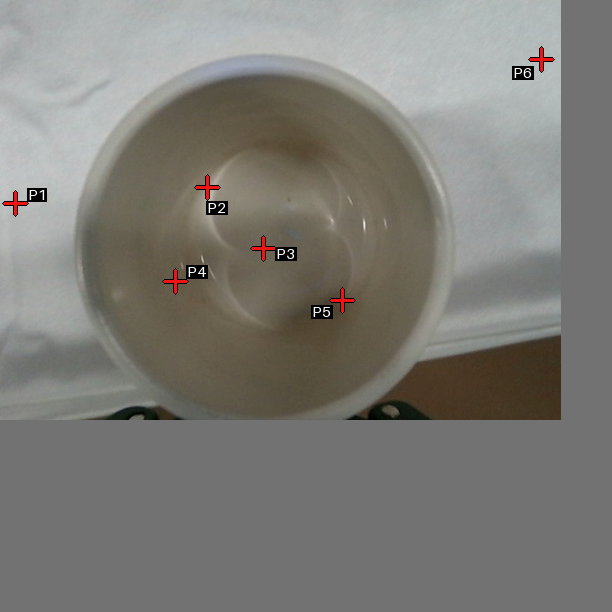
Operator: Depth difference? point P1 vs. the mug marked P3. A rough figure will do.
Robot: 4 cm.
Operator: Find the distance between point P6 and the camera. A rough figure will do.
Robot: 19 cm.
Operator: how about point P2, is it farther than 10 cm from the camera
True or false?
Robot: True.
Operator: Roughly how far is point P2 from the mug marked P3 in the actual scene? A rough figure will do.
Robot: 4 cm.
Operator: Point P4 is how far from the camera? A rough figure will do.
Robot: 16 cm.
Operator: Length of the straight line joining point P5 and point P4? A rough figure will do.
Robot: 7 cm.
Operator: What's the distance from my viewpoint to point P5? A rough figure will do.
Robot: 18 cm.
